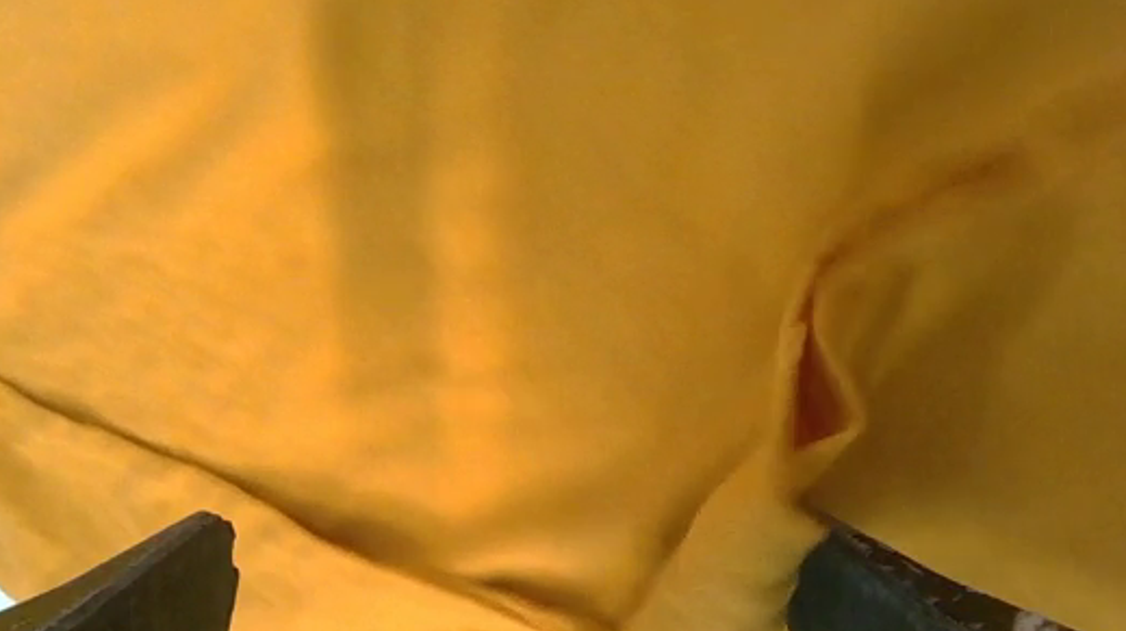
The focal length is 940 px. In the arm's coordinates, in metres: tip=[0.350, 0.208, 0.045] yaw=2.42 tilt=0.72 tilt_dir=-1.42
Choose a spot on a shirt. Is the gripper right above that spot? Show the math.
Shirt: at (450, 222)
Spot straight below the gripper: (598, 454)
Gap right in the picture ≈ -0.031 m
Gap up in the picture ≈ 0.040 m
Picture right, in the arm's axes = (cos(yaw), sin(yaw)) = (cos(2.42), sin(2.42)) = (-0.751, 0.661)
Picture up, in the arm's axes = (-sin(yaw), cos(yaw)) = (-0.661, -0.751)
Move = gap right × picture right + gap up × picture up = -0.031 × (-0.751, 0.661) + 0.040 × (-0.661, -0.751) = (-0.003, -0.051) m
Target = tip + move = (0.350, 0.208) + (-0.003, -0.051) = (0.347, 0.157) m
Distance to move = √((-0.003)² + (-0.051)²) = 0.051 m
Lined up (within 0.02 m)? 0.051 ≥ 0.02, so no
